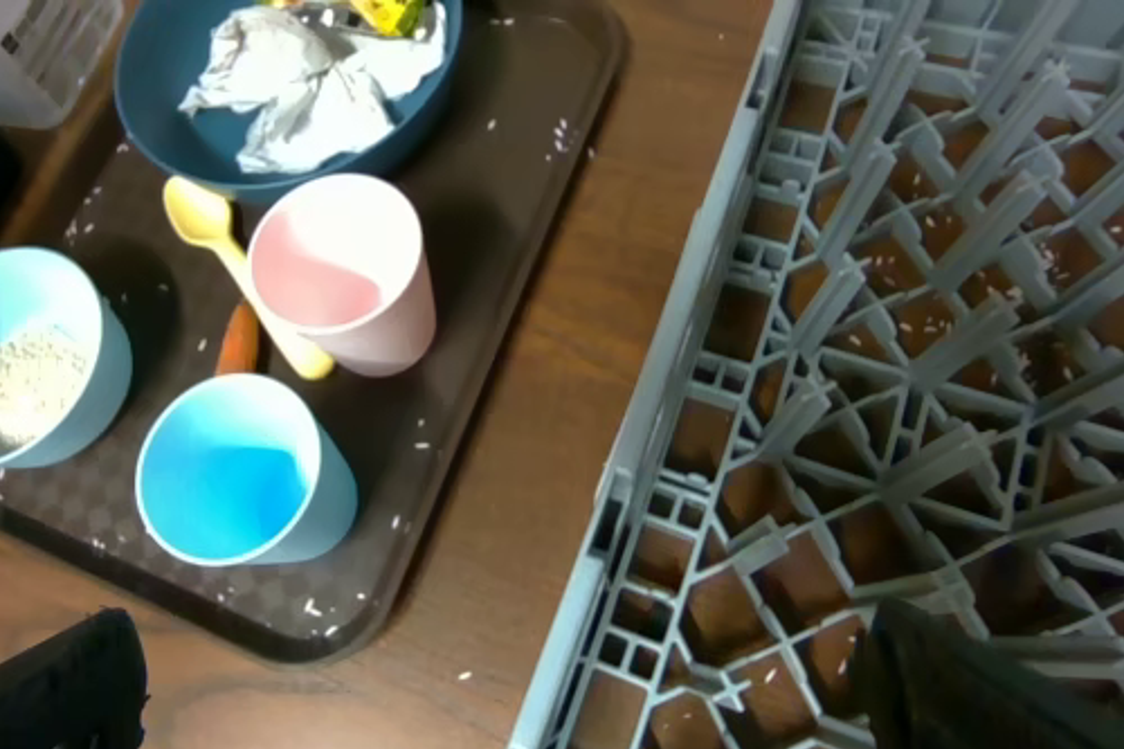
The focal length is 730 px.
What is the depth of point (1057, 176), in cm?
34.3
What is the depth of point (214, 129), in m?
0.441
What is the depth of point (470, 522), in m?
0.352
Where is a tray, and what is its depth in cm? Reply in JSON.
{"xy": [486, 178], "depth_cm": 41.0}
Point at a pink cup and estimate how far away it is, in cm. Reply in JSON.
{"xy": [338, 244], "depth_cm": 34.6}
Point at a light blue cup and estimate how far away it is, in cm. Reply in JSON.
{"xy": [23, 284], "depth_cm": 39.4}
